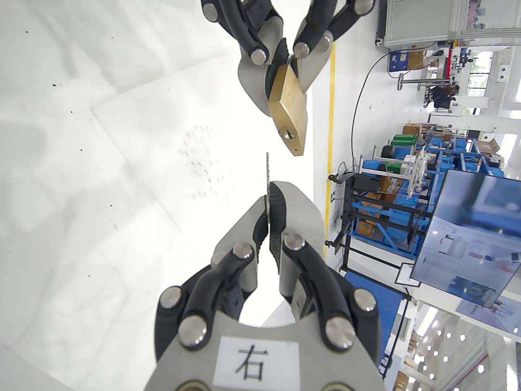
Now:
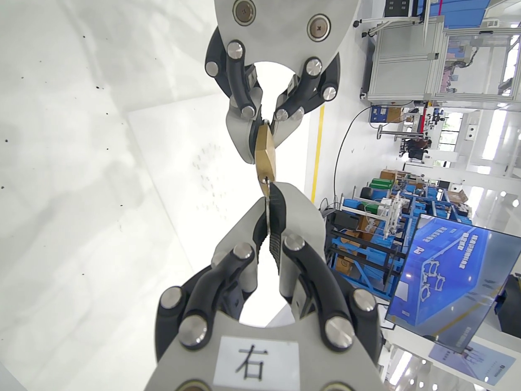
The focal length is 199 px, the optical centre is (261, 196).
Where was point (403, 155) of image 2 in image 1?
[428, 105]
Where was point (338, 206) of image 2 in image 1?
[357, 168]
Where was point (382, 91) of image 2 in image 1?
[400, 34]
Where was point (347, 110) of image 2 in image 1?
[361, 60]
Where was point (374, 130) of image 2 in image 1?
[394, 81]
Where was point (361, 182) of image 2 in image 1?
[381, 141]
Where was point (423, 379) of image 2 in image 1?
[451, 330]
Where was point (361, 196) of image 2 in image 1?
[382, 155]
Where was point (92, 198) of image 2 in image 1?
[79, 202]
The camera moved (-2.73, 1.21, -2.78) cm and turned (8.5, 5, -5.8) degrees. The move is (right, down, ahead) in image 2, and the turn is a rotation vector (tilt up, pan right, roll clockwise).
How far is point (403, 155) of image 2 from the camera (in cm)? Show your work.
Match in image 1: (428, 105)
Lens distortion: too large to triangulate
Depth by eye ≈ 663.8 cm
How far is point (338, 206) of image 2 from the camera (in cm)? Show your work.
Match in image 1: (357, 168)
Lens distortion: small
With the camera's turn undone = (357, 168) rotated by (-8.5, -5, 5.8) degrees = (337, 207)
Disparity in x = 337 − 338 = -1 px, too small to triangulate
Depth by eye ≈ 310.6 cm
